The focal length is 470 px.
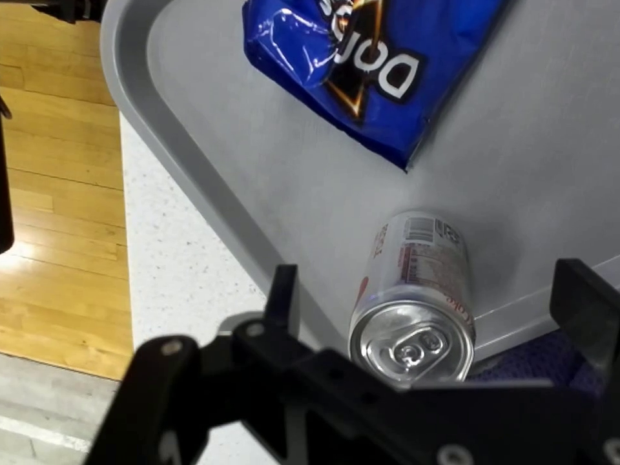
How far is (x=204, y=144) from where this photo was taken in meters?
0.301

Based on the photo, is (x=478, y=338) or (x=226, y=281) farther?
(x=226, y=281)

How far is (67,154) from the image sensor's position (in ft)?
4.474

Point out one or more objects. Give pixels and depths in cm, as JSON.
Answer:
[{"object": "can", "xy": [417, 285], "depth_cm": 21.0}]

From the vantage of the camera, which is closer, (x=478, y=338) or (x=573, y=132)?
(x=573, y=132)

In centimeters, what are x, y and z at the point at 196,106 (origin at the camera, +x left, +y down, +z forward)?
(6.9, -7.6, 29.2)

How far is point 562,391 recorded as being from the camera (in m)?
0.094

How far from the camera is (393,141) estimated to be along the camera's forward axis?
0.786ft

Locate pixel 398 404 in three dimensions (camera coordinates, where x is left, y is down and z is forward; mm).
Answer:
(-15, 30, 82)

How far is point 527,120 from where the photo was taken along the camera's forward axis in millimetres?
252

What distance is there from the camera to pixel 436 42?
21.3 centimetres

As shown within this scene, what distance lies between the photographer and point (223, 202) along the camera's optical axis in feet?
1.008

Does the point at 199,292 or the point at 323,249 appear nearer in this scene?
the point at 323,249

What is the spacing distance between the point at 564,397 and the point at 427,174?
0.197m

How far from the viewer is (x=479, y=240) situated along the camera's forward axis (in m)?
0.285

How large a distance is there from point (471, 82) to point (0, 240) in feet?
1.160

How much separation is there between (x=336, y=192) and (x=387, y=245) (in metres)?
0.055

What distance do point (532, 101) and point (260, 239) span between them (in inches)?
7.18
